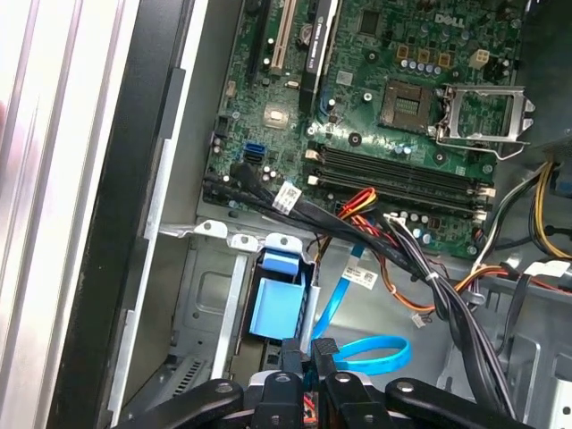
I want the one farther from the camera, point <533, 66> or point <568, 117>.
I think point <533, 66>.
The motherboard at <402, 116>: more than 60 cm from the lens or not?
no
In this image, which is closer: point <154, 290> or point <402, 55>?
Point <154, 290> is the nearer one.
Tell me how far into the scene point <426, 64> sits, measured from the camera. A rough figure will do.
About 31 cm from the camera.
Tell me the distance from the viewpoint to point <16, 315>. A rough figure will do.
The camera is 32 cm from point <16, 315>.
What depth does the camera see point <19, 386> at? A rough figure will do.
About 32 cm from the camera.
